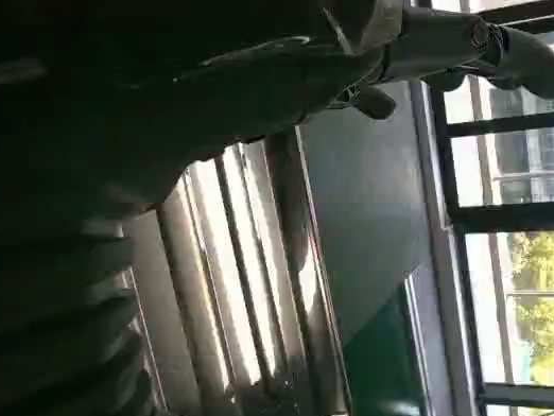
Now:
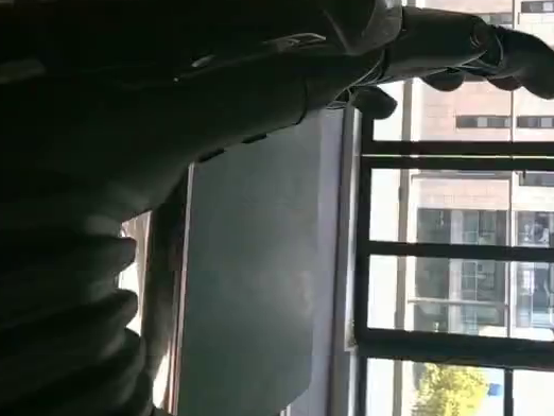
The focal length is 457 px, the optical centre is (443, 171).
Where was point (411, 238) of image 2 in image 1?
[486, 116]
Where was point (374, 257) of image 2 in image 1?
[454, 140]
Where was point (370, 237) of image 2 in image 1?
[448, 120]
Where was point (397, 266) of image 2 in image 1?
[478, 148]
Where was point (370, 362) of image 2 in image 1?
[468, 238]
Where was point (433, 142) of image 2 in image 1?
[494, 11]
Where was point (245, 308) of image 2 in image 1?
[353, 187]
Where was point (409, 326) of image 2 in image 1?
[497, 201]
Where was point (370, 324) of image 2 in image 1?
[462, 203]
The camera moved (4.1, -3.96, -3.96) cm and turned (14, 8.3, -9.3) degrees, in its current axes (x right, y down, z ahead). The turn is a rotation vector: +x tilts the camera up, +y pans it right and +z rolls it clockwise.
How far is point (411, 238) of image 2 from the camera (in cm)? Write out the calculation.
Match in image 1: (486, 116)
Lens distortion: small
With the camera's turn undone = (486, 116) rotated by (-14, -8.3, 9.3) degrees = (419, 230)
Parallax in x = 419 − 411 = 8 px, too small to triangulate
Depth by eye ≈ 230.4 cm
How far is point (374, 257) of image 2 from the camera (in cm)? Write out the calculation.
Match in image 1: (454, 140)
Lens distortion: small
With the camera's turn undone = (454, 140) rotated by (-14, -8.3, 9.3) degrees = (383, 249)
Parallax in x = 383 − 374 = 9 px, too small to triangulate
Depth by eye ≈ 234.3 cm
